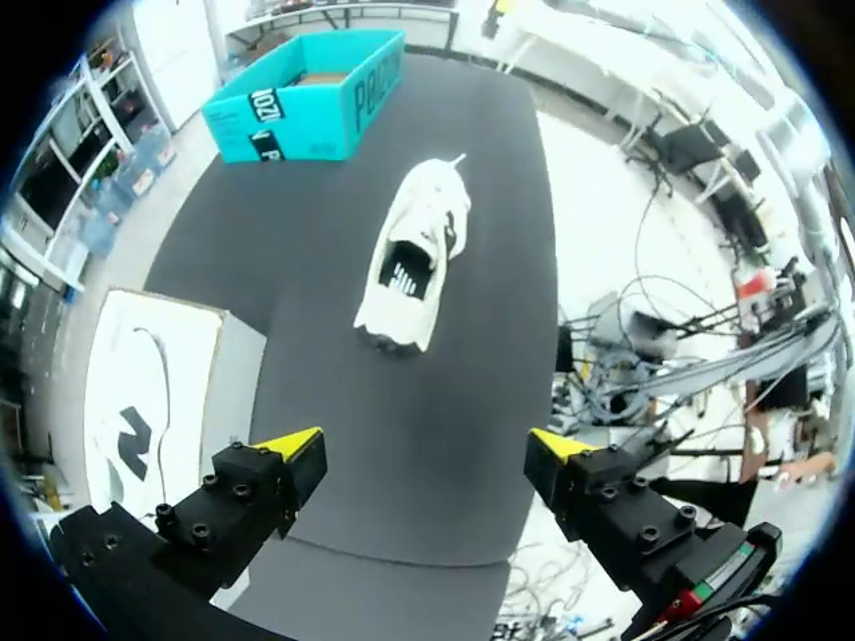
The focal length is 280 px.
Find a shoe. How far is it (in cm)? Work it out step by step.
Location: (422, 233)
Edge pixels: (378, 236), (448, 262)
Apparent size = sqrt((448 - 378)^2 + (262 - 236)^2) = 75 px
True size ≈ 7.7 cm
Depth = focal length * true size / apparent size = 280 * 7.7 / 75 = 28.7 cm
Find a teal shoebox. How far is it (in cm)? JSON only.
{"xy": [307, 100], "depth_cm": 28.4}
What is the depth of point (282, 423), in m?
0.296
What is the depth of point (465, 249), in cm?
39.3
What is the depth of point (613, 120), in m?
2.138
